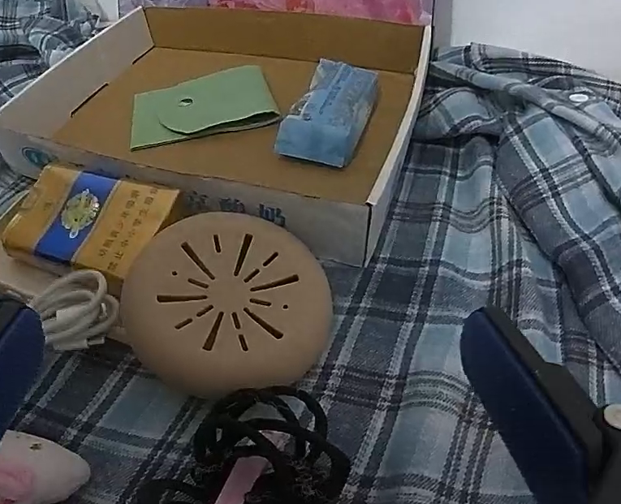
1. Where along the depth axis is the spot at column 150, row 66, counting from the camera? A rough figure will do.
14 inches
2. Does the spot at column 387, row 486 appear deeper in the image than the spot at column 552, row 204? Write 1 for yes and 0 for no.
0
3. depth from camera for the spot at column 282, row 413
A rough figure will do.
6 inches
4. From the camera, how far is the spot at column 271, row 424? A rough figure will do.
6 inches
5. For this photo, is the spot at column 407, row 254 or the spot at column 85, row 334 closer to the camera?
The spot at column 85, row 334
